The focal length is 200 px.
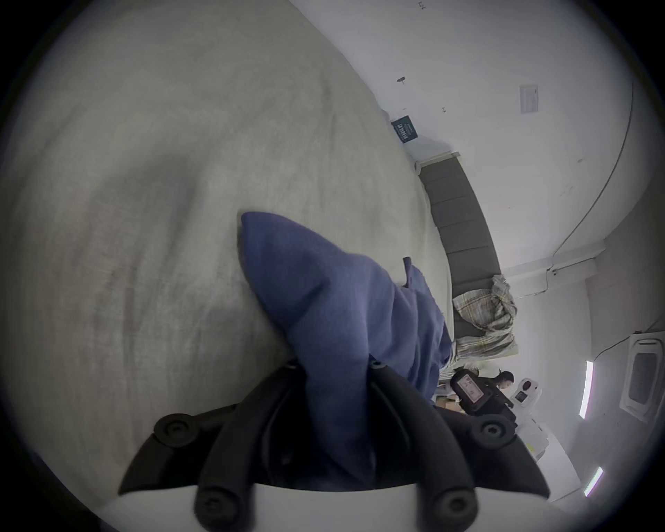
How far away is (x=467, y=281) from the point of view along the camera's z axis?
0.780m

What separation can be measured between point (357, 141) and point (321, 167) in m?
0.131

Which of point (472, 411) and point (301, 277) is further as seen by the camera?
point (472, 411)

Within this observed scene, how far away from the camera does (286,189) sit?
0.106m

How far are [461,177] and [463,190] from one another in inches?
3.92

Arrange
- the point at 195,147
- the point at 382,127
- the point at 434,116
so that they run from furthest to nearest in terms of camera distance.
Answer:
the point at 434,116, the point at 382,127, the point at 195,147

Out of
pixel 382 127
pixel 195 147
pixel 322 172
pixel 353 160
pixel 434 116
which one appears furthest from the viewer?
pixel 434 116

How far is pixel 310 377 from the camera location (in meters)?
0.079

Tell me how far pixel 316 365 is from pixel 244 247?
0.060m

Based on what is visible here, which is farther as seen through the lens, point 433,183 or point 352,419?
point 433,183

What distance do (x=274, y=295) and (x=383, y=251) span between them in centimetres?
16.8

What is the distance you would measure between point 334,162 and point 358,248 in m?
0.081

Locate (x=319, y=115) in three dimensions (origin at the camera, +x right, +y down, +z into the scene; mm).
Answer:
(-13, -147, 156)

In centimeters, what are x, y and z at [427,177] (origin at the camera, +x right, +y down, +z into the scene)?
(58.4, -55.3, 105.8)

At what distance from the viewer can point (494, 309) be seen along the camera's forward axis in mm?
639

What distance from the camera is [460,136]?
0.906 m

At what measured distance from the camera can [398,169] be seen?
457 millimetres

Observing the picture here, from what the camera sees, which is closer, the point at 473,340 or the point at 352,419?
the point at 352,419

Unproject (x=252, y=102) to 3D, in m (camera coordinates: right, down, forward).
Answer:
(-0.050, -0.102, 0.088)

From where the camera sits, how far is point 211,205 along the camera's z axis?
6.7cm

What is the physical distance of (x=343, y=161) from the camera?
18.1 centimetres

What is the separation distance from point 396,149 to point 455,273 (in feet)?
2.038

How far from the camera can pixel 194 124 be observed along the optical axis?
0.193 ft
